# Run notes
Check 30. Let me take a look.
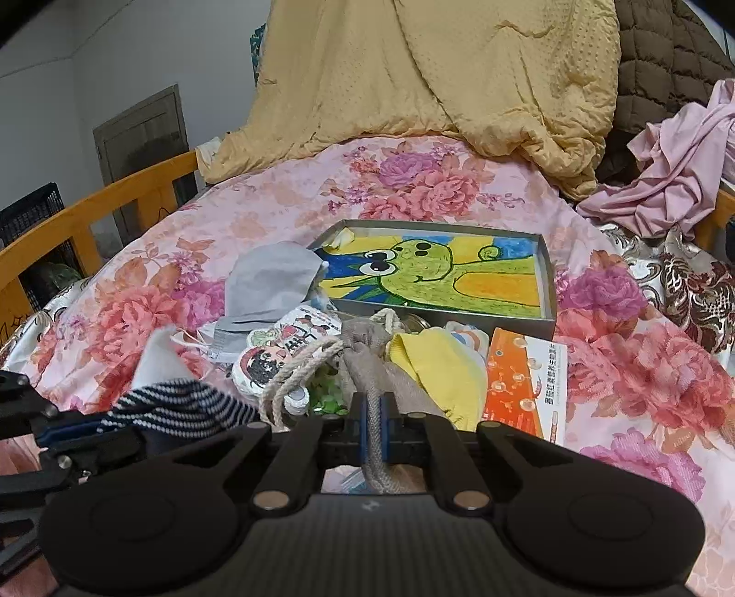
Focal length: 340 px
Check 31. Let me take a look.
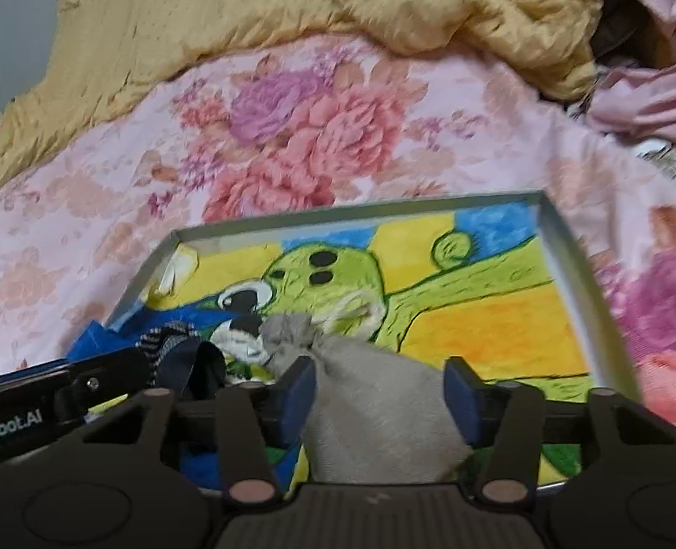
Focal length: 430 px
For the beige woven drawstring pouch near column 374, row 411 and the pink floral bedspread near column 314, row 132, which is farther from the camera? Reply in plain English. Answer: The pink floral bedspread is more distant.
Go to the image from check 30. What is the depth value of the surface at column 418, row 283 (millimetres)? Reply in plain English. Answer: Roughly 463 mm from the viewpoint.
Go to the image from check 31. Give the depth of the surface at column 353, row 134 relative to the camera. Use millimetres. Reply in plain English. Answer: About 487 mm.
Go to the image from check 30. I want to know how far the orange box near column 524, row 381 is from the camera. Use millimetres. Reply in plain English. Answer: Its depth is about 264 mm.
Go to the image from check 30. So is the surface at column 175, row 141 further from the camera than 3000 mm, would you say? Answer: nope
